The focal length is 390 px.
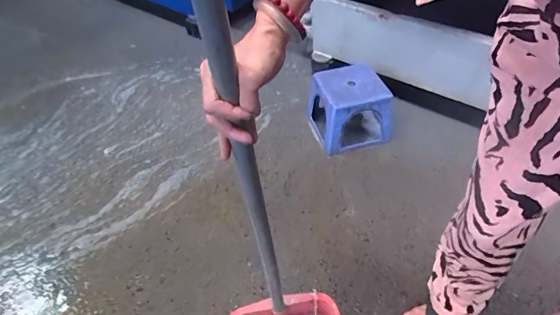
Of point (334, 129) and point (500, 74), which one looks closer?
point (500, 74)

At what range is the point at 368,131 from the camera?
146.1 centimetres

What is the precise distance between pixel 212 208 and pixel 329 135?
0.464m

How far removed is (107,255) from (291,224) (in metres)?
0.545

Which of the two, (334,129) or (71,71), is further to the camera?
(71,71)

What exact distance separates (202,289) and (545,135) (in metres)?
0.875

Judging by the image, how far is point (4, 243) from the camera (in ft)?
3.757

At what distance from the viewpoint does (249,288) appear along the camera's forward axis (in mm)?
1053

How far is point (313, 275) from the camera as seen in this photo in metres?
1.062

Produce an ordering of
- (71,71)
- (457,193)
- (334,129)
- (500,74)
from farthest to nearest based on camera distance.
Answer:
1. (71,71)
2. (334,129)
3. (457,193)
4. (500,74)

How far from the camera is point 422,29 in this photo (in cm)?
145.0

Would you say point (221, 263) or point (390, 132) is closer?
point (221, 263)

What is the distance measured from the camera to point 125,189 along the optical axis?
1.299 metres

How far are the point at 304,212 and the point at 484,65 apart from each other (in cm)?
86.3

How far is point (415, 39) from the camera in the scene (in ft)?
4.812

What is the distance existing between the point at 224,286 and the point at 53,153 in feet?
2.761

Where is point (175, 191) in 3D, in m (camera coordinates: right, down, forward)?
(-0.347, 0.112, 1.284)

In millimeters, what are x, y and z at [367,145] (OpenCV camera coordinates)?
(328, -44, 1446)

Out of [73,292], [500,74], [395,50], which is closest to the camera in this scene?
[500,74]

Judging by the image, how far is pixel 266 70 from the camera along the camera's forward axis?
0.384 meters

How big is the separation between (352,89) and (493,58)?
2.797 feet

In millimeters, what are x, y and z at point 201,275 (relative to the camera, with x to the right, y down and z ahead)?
(-220, 329, 1077)

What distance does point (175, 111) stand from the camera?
1609 millimetres
